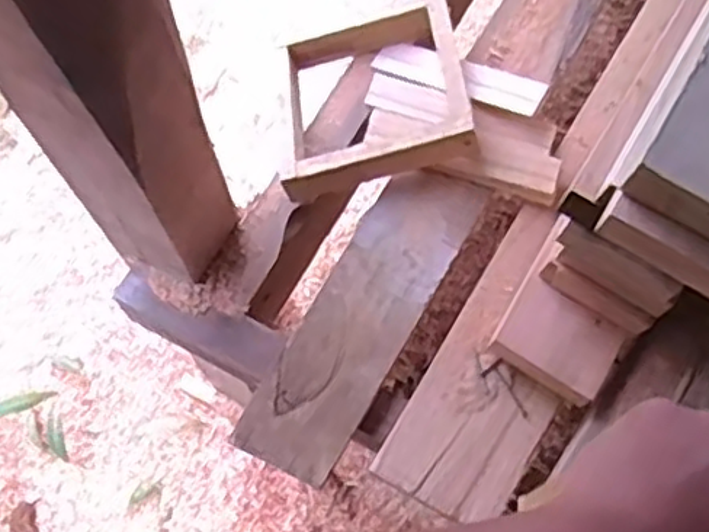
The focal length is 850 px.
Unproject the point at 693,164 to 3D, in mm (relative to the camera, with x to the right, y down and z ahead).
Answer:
(165, -49, 412)

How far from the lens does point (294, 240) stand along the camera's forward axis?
2.263ft

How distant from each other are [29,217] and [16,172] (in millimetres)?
100

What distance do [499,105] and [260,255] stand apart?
8.54 inches

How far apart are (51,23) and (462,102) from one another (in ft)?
1.09

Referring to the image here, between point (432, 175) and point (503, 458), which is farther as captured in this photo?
point (432, 175)

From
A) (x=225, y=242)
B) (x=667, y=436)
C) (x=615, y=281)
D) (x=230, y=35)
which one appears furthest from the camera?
(x=230, y=35)

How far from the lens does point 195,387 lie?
131.8cm

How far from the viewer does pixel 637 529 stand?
1.139ft

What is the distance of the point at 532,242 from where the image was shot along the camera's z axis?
2.110 ft

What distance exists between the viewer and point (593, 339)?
0.59 m

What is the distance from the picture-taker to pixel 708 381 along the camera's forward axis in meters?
0.57

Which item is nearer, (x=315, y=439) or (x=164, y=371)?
(x=315, y=439)

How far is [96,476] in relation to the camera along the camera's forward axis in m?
1.45

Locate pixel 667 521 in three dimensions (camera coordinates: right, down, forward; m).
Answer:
(0.131, 0.107, 0.352)

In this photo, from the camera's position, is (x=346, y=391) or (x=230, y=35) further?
(x=230, y=35)

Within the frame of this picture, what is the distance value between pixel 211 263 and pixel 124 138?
223 mm

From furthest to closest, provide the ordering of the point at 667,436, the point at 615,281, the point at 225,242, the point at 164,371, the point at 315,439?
the point at 164,371, the point at 225,242, the point at 315,439, the point at 615,281, the point at 667,436

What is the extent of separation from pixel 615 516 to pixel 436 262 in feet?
1.01

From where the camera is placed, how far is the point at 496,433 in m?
0.60

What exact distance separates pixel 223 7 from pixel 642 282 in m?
1.75

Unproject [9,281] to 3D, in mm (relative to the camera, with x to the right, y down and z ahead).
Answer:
(-707, 32, 1763)

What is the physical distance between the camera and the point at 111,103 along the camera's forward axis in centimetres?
42.1
